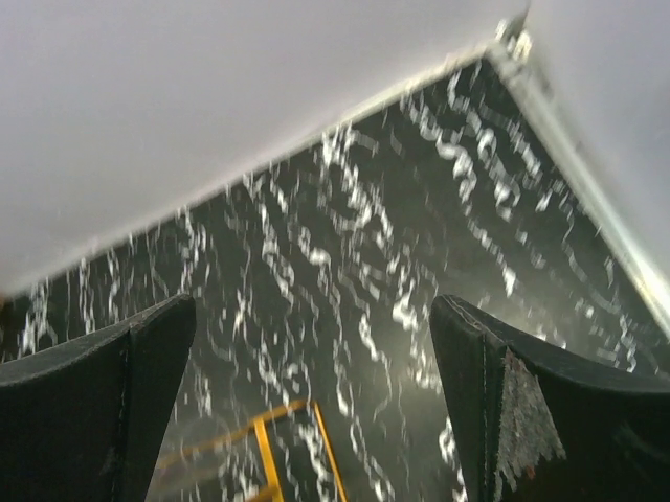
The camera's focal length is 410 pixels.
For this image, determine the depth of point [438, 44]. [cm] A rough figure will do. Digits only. 55
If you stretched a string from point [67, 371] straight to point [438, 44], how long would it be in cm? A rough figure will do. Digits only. 60
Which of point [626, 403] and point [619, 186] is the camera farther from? point [619, 186]
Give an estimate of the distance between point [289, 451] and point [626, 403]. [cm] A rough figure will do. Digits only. 50
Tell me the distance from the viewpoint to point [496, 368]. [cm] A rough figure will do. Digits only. 9
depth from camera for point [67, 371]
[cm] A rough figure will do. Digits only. 8
